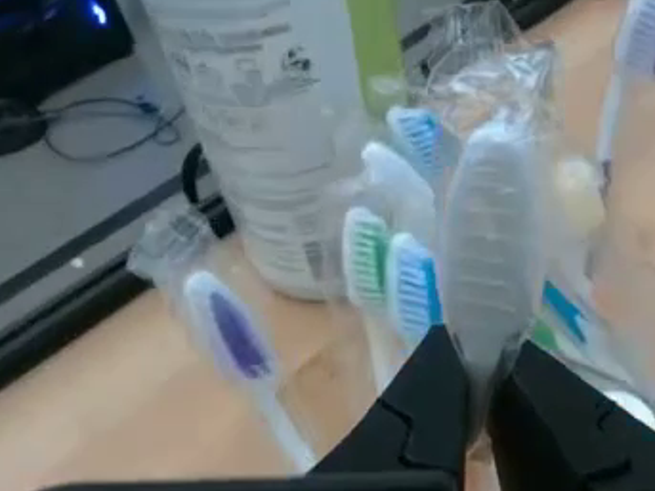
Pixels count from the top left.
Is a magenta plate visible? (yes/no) no
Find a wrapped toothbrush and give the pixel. (485, 235)
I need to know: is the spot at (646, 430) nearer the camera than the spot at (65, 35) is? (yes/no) yes
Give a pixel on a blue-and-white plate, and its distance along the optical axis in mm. No blue-and-white plate in view, so I can't say.
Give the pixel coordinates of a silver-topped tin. I can't spot any silver-topped tin.
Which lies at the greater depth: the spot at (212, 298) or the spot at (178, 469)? In this photo, of the spot at (212, 298) and the spot at (178, 469), the more distant one is the spot at (178, 469).
